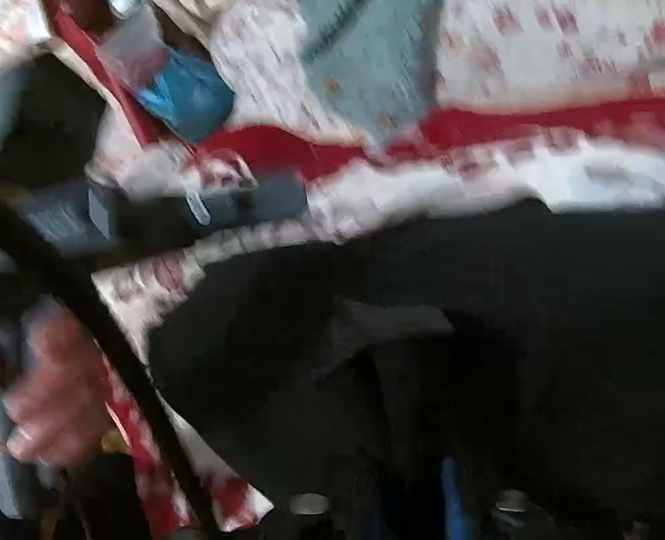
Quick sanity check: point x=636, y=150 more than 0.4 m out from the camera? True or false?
False.
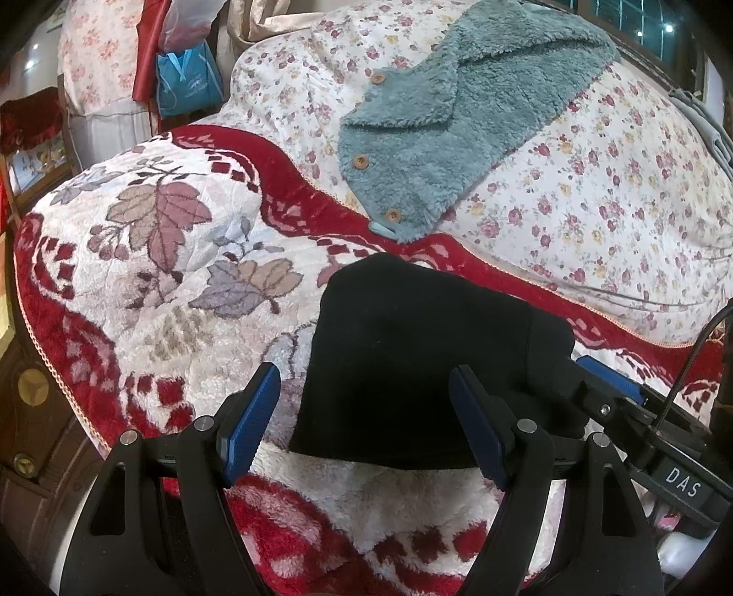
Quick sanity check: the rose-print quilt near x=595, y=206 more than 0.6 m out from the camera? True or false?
False.
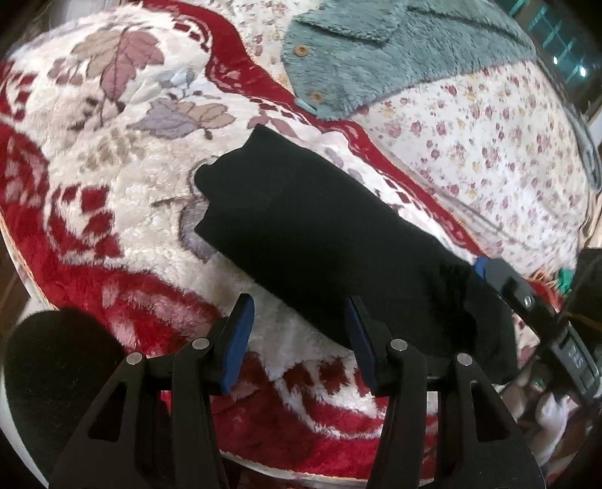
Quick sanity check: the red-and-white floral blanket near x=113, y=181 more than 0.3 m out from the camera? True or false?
False.
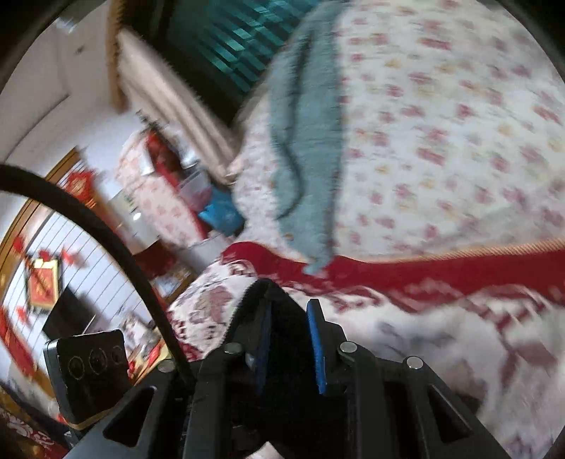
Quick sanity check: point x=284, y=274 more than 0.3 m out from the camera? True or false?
True.
